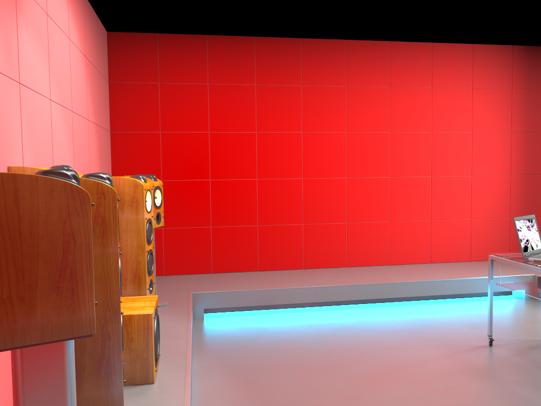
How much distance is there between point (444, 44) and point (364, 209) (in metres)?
2.07

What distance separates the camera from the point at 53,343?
1.19 meters

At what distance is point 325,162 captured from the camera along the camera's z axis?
5133mm

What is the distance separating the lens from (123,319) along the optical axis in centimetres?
230

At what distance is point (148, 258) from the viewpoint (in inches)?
122

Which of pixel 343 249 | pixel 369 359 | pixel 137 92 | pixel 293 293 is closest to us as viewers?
pixel 369 359

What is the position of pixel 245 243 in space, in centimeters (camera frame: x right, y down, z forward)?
(-27, 43, 504)

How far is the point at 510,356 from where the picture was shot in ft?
10.7

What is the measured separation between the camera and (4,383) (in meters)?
2.03

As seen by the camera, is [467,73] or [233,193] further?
[467,73]

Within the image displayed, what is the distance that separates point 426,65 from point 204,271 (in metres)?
3.35

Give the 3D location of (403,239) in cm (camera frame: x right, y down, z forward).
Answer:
(152, 41, 533)

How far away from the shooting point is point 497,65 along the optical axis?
5399 millimetres

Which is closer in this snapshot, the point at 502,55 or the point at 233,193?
the point at 233,193

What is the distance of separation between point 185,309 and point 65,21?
87.9 inches

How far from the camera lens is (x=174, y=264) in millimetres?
4934

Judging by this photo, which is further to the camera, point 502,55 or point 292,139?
point 502,55

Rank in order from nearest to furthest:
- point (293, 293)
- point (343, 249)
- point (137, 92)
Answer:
1. point (293, 293)
2. point (137, 92)
3. point (343, 249)

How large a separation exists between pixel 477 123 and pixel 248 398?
4208 mm

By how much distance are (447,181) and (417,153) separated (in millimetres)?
482

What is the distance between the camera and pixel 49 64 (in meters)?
2.78

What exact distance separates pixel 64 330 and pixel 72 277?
0.13 m

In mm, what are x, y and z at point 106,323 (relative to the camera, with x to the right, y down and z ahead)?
(-575, 421, 1641)
